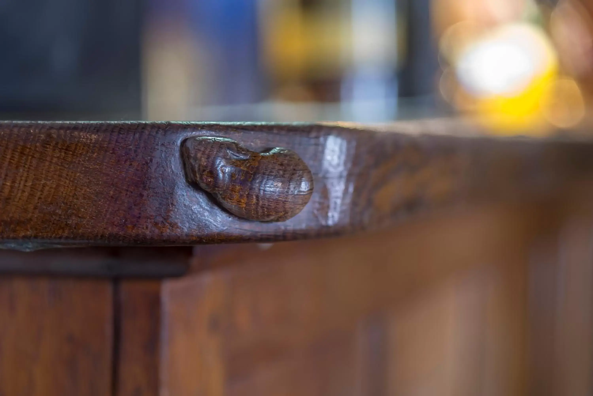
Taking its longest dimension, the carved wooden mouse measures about 4.7 centimeters.
